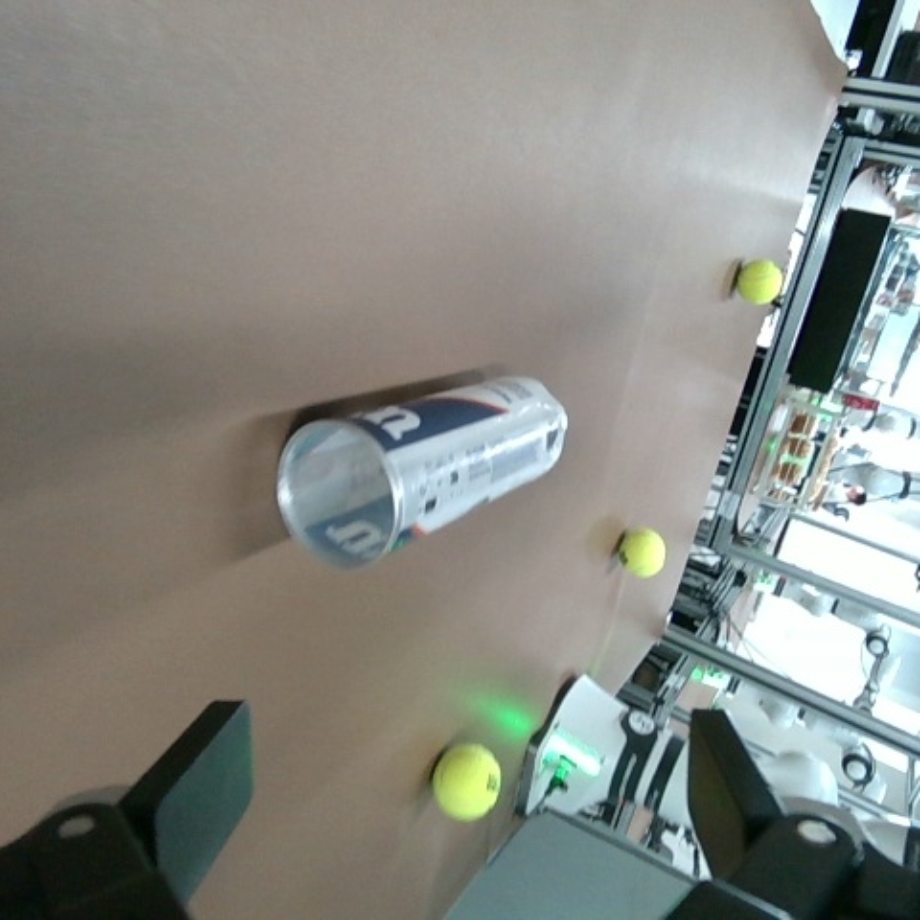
Question: How far is the can from where the picture was taken in centimeters?
Answer: ~36.2 cm

Question: In the real world, how wide is the can in centimeters?
Answer: ~6.9 cm

